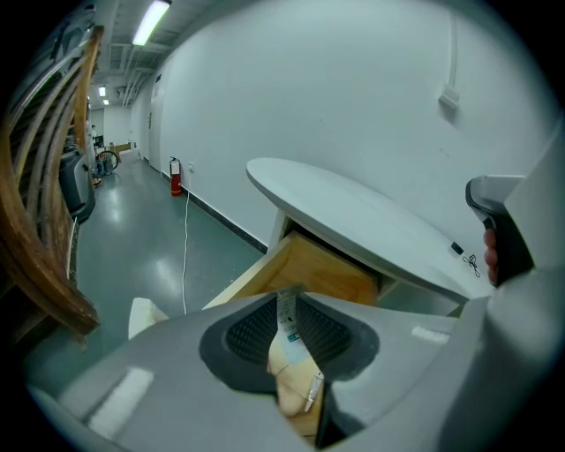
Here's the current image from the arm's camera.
3D distance between the spot at [383, 188] and the white printed label @ [288, 320] ... 62.5 cm.
depth to the spot at [390, 189] ... 48.9 cm.
3D distance between the spot at [255, 257] and the spot at [387, 192] ... 91.6 cm.
depth order the spot at [255, 257] vs the white printed label @ [288, 320] - farther ... The spot at [255, 257].
